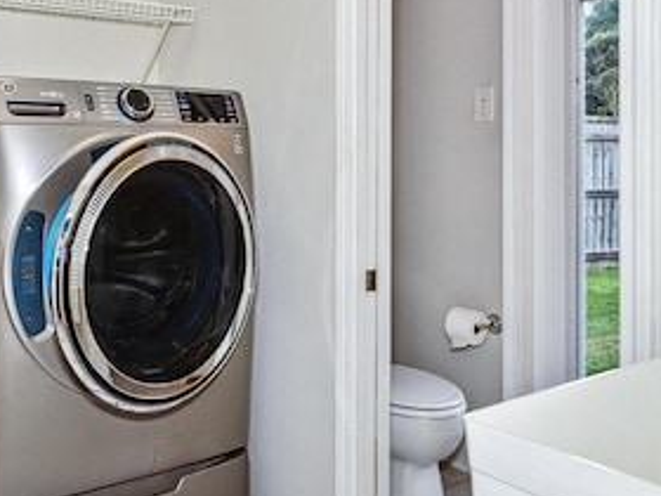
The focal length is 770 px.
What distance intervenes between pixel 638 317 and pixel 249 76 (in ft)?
4.32

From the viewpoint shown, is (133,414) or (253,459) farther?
(253,459)

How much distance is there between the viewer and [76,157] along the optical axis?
1.64 metres

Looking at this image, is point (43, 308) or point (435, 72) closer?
point (43, 308)

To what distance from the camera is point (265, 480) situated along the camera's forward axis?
2320mm

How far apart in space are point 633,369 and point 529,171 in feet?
5.32

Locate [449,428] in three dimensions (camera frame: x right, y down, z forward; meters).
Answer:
(0.35, 0.54, 2.48)

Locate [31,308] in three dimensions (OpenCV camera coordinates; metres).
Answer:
(-0.64, 0.13, 1.62)

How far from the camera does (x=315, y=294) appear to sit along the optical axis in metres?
2.08

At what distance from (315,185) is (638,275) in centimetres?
92

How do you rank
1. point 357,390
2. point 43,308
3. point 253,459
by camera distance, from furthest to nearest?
point 253,459, point 357,390, point 43,308

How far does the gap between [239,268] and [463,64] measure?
4.38ft

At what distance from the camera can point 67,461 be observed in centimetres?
174

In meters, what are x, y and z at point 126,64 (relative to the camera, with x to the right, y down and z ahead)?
(-0.71, -0.64, 2.58)

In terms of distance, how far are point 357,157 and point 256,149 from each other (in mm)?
444

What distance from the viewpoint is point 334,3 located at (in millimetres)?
1898

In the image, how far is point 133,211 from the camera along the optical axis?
1762 mm

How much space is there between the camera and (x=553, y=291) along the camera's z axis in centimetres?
275

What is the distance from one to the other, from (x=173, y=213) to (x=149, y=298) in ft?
0.68

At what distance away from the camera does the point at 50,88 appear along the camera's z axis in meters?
1.64

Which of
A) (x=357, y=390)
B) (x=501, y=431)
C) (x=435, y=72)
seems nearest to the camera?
(x=501, y=431)

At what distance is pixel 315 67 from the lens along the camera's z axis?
1991 millimetres
